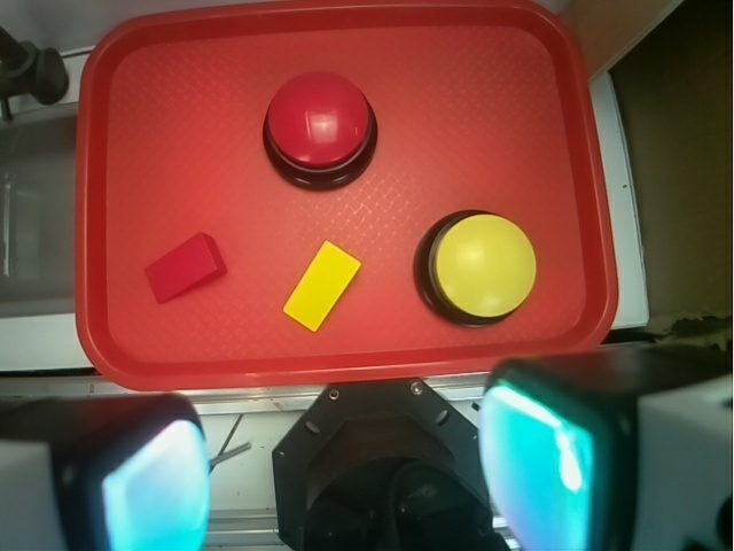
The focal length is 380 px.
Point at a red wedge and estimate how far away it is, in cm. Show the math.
Location: (185, 266)
Edge pixels: (174, 248), (194, 288)
Size in pixels = √((194 − 174)² + (288 − 248)²) = 45 px
Real size ≈ 3.3 cm
Depth = focal length × real size / size in pixels = 380 × 3.3 / 45 = 27.9 cm
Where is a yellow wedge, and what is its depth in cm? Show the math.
Location: (322, 284)
Edge pixels: (297, 322), (344, 251)
Size in pixels = √((344 − 297)² + (322 − 251)²) = 85 px
Real size ≈ 6.4 cm
Depth = focal length × real size / size in pixels = 380 × 6.4 / 85 = 28.6 cm
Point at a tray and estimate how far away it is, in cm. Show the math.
Location: (125, 137)
Edge pixels: (77, 207), (601, 171)
Size in pixels = √((601 − 77)² + (207 − 171)²) = 525 px
Real size ≈ 40.4 cm
Depth = focal length × real size / size in pixels = 380 × 40.4 / 525 = 29.2 cm
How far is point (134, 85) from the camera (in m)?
0.293
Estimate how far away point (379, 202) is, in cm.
29.0
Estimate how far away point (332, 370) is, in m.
0.270
